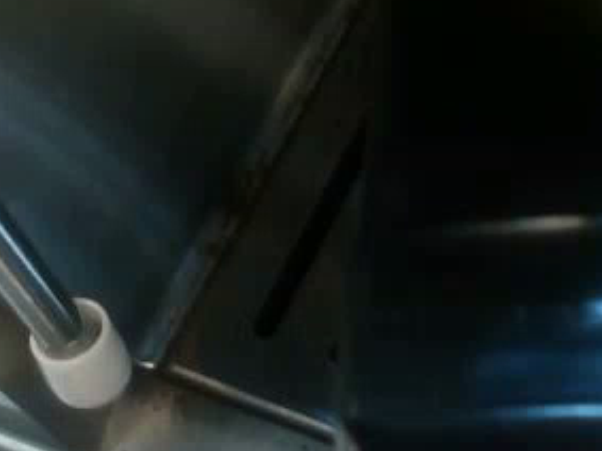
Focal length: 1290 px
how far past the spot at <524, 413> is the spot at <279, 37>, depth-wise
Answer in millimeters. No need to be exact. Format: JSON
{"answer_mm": 171}
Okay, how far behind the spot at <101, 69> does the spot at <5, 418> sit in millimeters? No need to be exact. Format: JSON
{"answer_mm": 36}
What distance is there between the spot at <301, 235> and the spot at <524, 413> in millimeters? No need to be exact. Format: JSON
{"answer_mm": 161}
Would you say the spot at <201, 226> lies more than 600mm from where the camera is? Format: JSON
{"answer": false}
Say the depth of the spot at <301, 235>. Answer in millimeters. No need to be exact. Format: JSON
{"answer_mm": 253}
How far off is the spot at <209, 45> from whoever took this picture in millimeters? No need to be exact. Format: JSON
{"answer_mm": 242}
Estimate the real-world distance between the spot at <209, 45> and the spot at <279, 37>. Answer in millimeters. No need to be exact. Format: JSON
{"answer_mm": 26}
